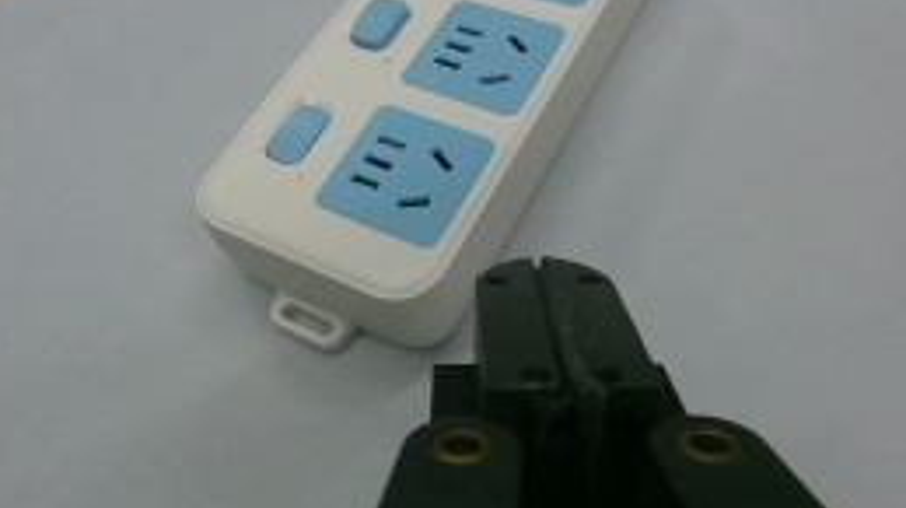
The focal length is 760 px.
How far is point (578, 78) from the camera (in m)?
0.21
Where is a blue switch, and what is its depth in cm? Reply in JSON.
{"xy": [309, 120], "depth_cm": 19.8}
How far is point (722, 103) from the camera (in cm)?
22.4
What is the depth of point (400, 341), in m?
0.19
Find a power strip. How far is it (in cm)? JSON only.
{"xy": [369, 183], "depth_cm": 18.7}
